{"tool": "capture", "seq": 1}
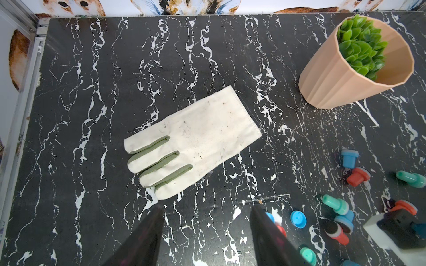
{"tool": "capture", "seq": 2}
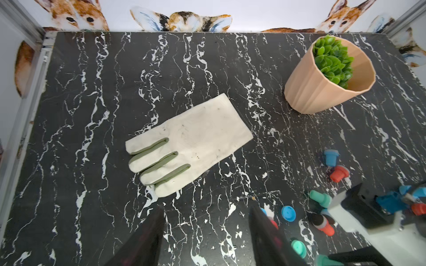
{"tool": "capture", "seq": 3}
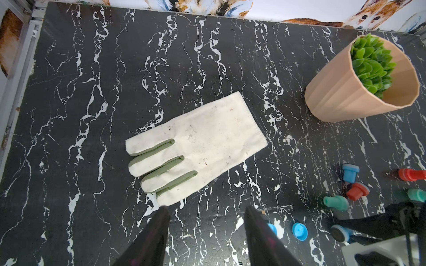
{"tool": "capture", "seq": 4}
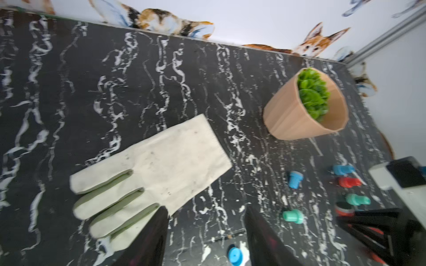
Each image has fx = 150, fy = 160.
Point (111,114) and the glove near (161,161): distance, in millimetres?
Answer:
Roughly 129 mm in a straight line.
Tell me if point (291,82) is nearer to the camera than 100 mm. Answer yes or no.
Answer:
no
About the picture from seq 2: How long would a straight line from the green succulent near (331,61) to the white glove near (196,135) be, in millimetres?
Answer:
They're about 304 mm apart.
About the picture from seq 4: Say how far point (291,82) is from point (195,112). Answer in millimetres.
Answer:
210 mm
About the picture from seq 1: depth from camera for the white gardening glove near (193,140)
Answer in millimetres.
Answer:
That's 298 mm.
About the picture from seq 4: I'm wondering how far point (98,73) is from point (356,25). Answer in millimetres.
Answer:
About 773 mm.
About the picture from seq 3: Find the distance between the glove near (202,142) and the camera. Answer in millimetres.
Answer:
290 mm from the camera.
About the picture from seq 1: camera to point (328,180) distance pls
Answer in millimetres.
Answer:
About 306 mm from the camera.
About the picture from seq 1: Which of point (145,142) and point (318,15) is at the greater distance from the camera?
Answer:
Probably point (318,15).
